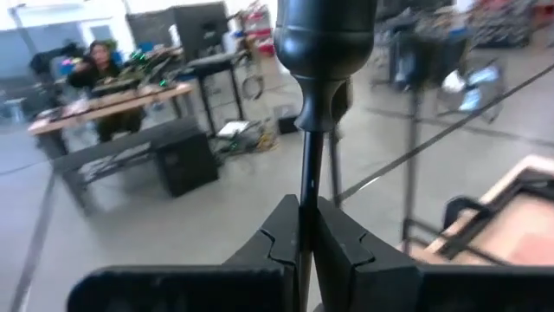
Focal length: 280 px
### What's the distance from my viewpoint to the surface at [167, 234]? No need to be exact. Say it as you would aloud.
seven feet

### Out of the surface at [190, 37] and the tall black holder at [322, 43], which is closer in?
the tall black holder at [322, 43]

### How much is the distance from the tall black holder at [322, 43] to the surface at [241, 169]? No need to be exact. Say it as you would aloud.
nine feet

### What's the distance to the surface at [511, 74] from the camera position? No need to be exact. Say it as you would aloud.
twelve feet

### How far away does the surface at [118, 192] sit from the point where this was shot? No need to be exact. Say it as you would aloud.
nine feet

